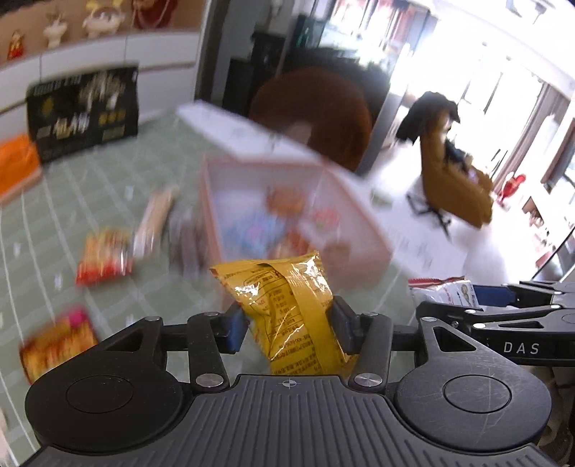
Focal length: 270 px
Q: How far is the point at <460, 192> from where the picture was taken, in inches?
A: around 59.5 inches
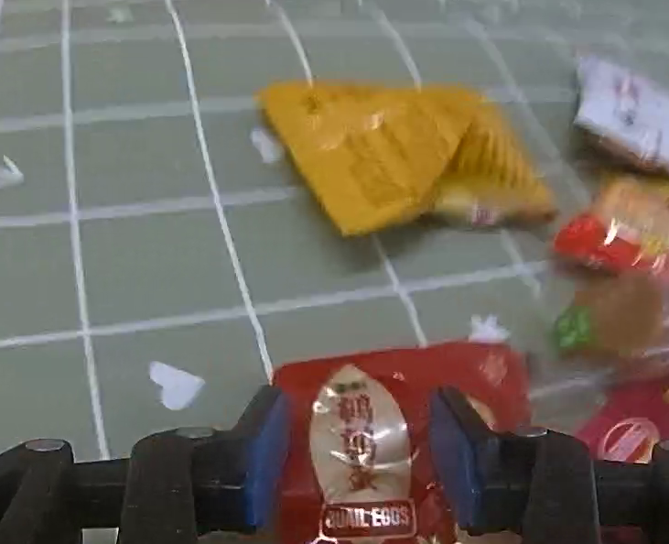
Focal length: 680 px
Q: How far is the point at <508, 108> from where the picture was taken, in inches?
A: around 11.8 inches
